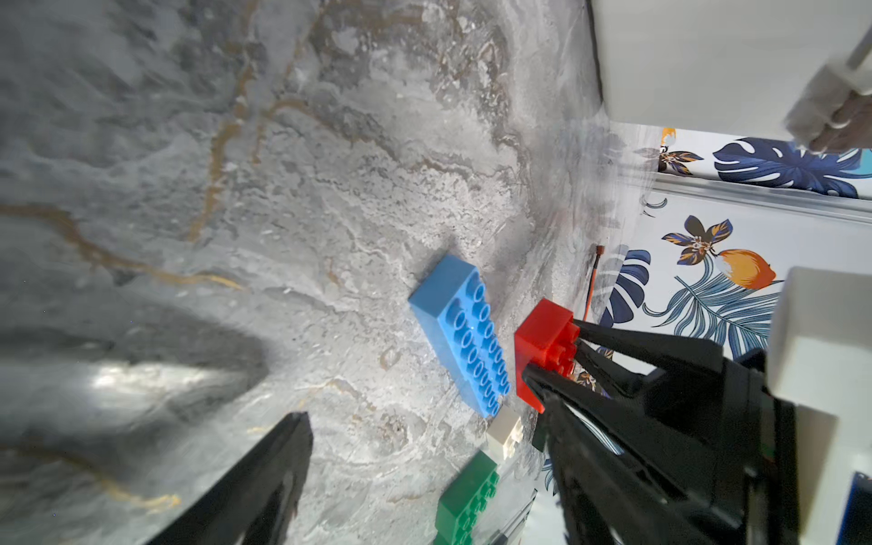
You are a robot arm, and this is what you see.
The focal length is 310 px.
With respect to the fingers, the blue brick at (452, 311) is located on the right.
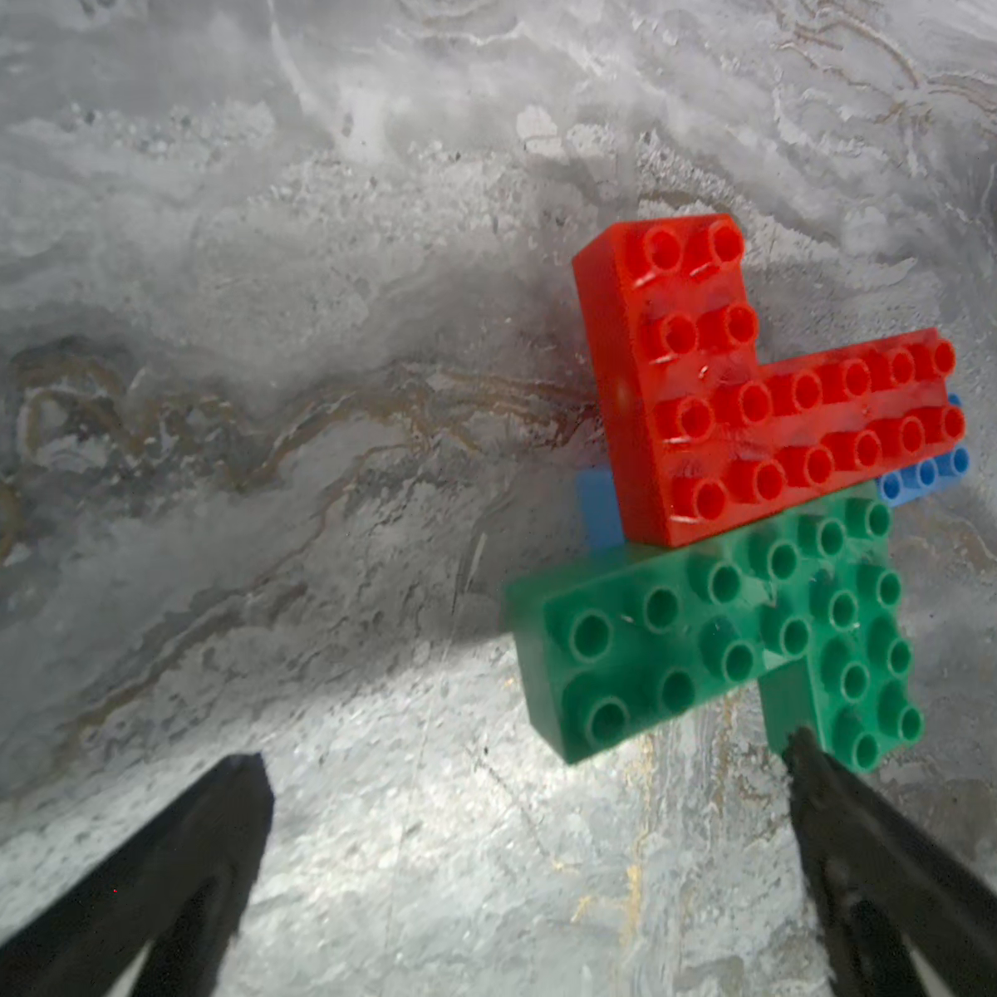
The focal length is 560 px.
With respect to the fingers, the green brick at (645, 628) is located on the right.
